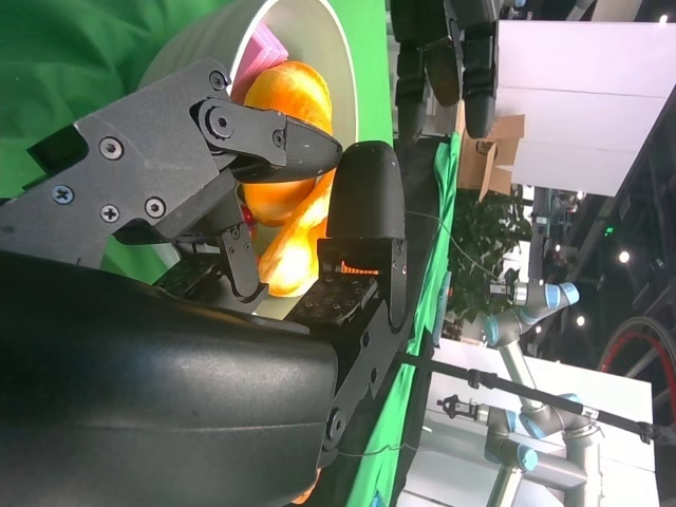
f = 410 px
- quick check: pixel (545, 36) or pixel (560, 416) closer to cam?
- pixel (560, 416)
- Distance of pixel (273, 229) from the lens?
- 0.28 meters
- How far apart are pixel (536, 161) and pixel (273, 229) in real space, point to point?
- 2.69 meters
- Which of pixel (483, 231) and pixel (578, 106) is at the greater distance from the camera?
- pixel (483, 231)
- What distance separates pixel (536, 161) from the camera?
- 2.59 meters
